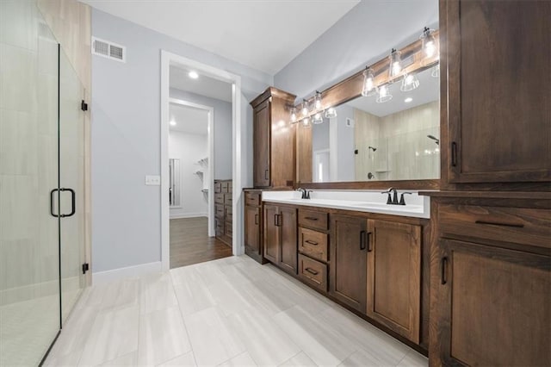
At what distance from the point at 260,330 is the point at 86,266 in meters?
1.88

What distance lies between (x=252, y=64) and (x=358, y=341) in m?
3.61

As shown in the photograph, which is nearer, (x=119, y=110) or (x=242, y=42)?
(x=119, y=110)

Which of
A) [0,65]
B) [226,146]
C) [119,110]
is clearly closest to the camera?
[0,65]

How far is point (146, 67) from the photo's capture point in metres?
2.51

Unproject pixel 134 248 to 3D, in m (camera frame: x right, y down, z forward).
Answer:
(-1.63, 0.75, 2.40)

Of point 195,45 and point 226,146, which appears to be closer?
point 195,45

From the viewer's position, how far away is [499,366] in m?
0.88

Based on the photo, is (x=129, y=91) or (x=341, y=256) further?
(x=129, y=91)

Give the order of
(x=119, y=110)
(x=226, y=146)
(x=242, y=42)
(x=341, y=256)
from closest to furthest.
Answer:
(x=341, y=256), (x=119, y=110), (x=242, y=42), (x=226, y=146)

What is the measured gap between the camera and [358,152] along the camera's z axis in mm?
2234

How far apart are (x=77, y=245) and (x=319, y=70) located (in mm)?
3251

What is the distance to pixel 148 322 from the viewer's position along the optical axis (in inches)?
61.2

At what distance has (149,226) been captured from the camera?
2.49 metres

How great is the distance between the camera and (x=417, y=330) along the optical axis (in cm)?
121

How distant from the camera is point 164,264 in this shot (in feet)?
8.30

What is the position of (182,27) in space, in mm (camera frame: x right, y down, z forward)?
(-1140, -1896, 2533)

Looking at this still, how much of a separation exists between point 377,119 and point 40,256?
2.85m

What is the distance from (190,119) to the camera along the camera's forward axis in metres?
5.91

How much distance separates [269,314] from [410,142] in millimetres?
1882

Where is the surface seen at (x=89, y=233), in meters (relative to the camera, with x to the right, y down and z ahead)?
(-1.93, 0.51, 2.15)

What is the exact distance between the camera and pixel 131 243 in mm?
2383

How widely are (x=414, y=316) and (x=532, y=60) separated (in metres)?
1.35
